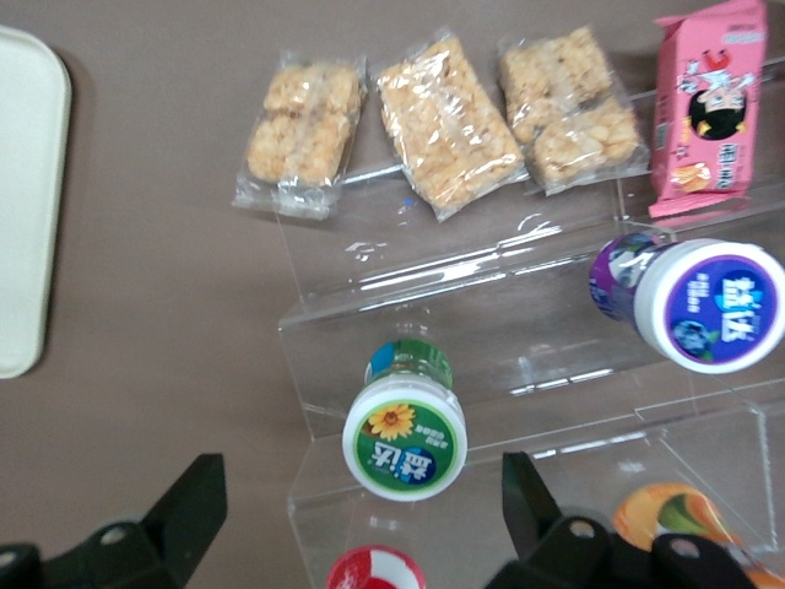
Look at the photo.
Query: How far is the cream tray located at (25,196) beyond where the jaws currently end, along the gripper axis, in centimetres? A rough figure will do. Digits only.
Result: 22
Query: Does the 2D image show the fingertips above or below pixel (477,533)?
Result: Above.
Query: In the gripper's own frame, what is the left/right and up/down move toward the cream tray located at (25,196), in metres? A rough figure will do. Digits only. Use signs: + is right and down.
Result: (-0.28, -0.10)
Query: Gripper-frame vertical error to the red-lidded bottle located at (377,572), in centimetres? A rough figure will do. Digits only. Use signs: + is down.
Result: 8
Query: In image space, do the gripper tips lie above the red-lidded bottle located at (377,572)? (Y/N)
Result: Y.
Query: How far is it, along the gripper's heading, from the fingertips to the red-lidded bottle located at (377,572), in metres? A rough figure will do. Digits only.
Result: 0.05
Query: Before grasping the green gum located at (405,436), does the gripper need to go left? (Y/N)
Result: N.
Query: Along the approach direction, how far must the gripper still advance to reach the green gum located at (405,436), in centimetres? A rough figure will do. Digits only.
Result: 5
